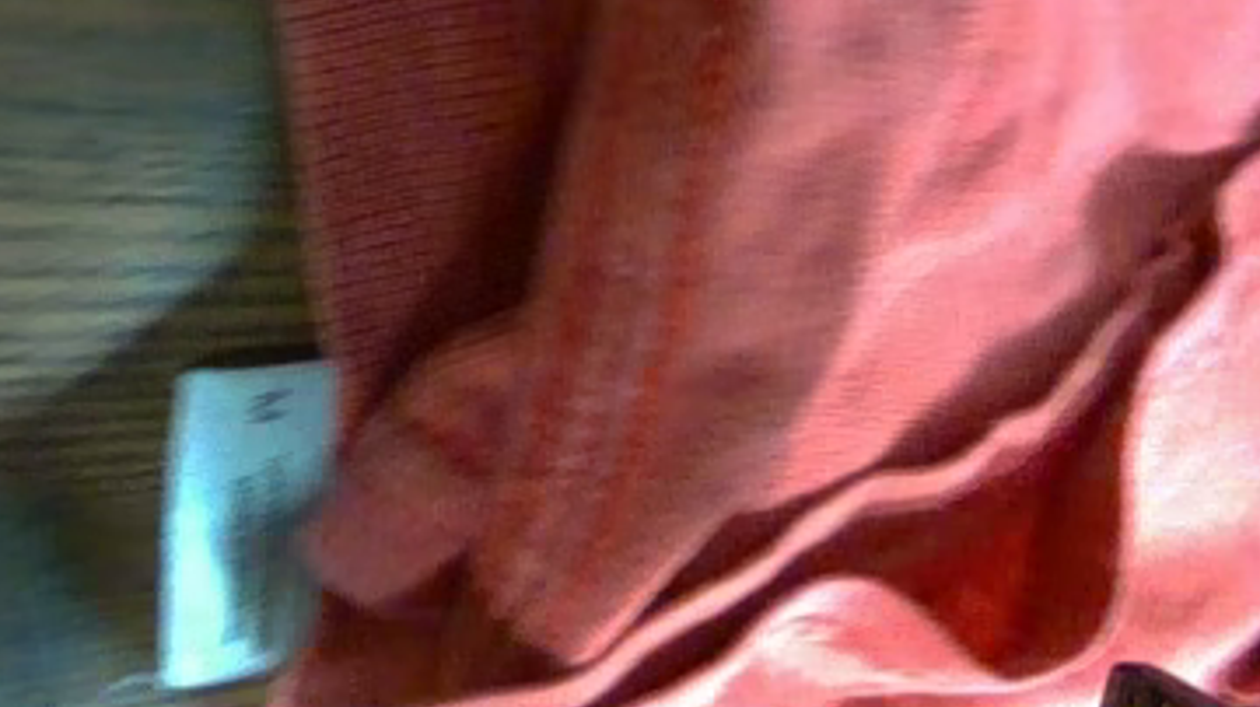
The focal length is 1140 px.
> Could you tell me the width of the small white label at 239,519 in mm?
It measures about 12 mm.
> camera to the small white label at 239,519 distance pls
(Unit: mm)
102 mm from the camera.
